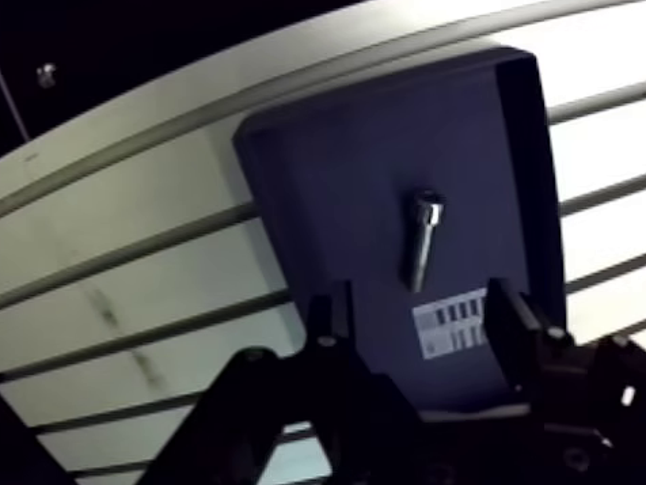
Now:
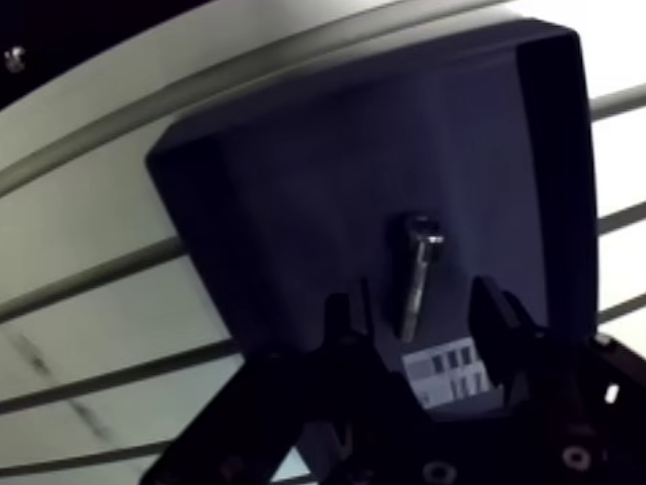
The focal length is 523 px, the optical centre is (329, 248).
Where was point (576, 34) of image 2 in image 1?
[535, 57]
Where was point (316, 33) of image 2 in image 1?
[352, 56]
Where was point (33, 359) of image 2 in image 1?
[104, 312]
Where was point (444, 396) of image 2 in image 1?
[446, 346]
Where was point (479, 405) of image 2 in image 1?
[475, 357]
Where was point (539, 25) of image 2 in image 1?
[511, 51]
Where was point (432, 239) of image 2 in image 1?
[434, 207]
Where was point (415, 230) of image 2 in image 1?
[422, 199]
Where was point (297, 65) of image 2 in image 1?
[337, 79]
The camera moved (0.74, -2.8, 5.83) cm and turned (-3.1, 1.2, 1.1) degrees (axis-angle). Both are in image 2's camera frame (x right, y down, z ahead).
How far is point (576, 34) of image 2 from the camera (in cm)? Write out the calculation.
In image 1: (535, 57)
Lens distortion: too large to triangulate
Estimated depth: about 12.3 cm
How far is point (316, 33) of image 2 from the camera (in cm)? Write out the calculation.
In image 1: (352, 56)
Lens distortion: too large to triangulate
Estimated depth: about 15.3 cm
